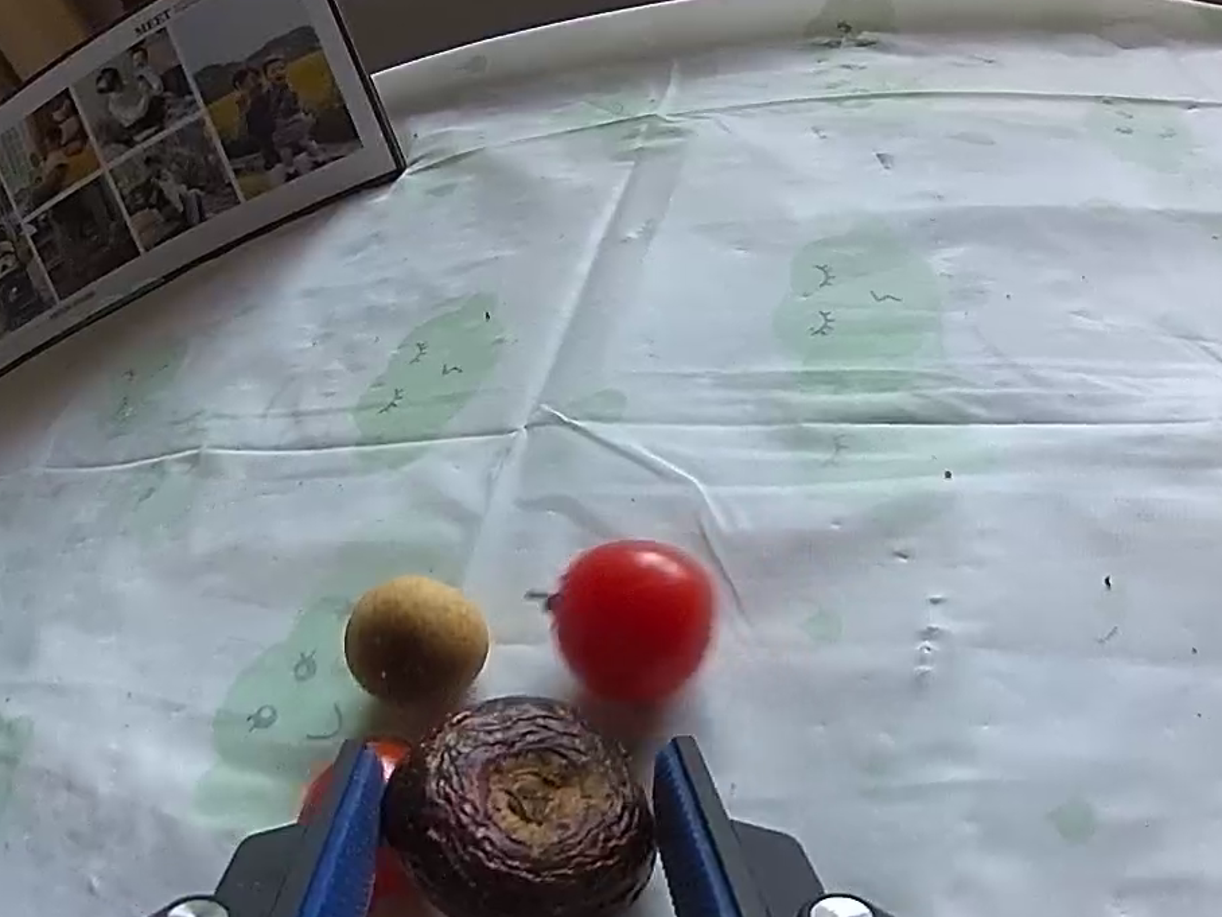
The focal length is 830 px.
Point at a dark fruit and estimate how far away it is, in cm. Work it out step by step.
Pixel: (514, 813)
Opposite edges: (406, 866), (630, 771)
Size in the image = √((630 − 406)² + (866 − 771)²) = 243 px
Physical size ≈ 3.3 cm
Distance = focal length × physical size ÷ size in the image = 830 × 3.3 ÷ 243 = 11.3 cm
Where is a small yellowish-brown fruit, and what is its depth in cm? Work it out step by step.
Pixel: (417, 637)
Opposite edges: (345, 639), (487, 639)
Size in the image = 487 − 345 = 142 px
Physical size ≈ 2.8 cm
Distance = focal length × physical size ÷ size in the image = 830 × 2.8 ÷ 142 = 16.4 cm
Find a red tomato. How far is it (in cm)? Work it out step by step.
Pixel: (634, 606)
Opposite edges: (631, 541), (631, 702)
Size in the image = 702 − 541 = 161 px
Physical size ≈ 2.7 cm
Distance = focal length × physical size ÷ size in the image = 830 × 2.7 ÷ 161 = 13.9 cm
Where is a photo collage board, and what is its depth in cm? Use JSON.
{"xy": [216, 115], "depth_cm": 35.6}
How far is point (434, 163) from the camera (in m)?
0.361
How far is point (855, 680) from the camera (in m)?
0.136
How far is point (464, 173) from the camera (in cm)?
33.9
